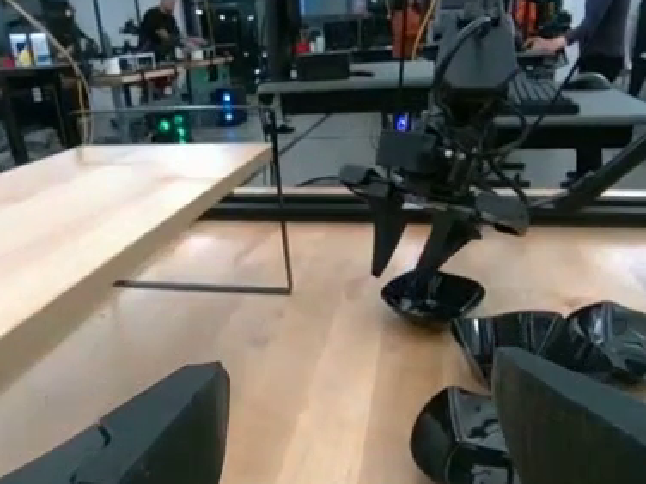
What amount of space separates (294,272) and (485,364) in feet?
0.842

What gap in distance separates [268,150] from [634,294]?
35.7cm

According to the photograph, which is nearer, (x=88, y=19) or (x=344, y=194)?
(x=344, y=194)

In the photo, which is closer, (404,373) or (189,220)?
(189,220)

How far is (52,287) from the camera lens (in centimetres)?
21.7

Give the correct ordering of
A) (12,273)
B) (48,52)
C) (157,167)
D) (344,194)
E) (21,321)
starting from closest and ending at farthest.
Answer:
1. (21,321)
2. (12,273)
3. (157,167)
4. (344,194)
5. (48,52)

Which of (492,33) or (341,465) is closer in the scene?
(341,465)

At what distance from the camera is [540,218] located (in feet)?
2.310

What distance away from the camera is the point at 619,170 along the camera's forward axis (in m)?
0.673

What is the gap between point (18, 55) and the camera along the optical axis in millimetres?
3874

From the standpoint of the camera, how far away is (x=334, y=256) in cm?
63.7

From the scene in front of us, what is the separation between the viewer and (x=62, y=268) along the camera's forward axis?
0.769 feet

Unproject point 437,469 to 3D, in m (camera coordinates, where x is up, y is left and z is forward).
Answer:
(-0.119, -0.059, 0.286)

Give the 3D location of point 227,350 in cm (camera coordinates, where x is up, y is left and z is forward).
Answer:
(-9.0, 7.9, 45.2)

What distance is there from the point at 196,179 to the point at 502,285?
31.6 cm

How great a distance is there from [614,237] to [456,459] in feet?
1.535

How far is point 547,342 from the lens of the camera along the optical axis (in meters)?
0.401

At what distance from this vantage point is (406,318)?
1.567 ft

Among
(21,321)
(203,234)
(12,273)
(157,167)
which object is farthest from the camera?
(203,234)

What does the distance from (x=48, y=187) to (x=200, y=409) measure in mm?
347

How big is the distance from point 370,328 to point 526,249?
24.8cm

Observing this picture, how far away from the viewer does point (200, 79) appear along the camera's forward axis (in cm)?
483.7

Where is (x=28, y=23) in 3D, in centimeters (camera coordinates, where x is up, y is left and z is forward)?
(154.2, 208.0, 390.7)
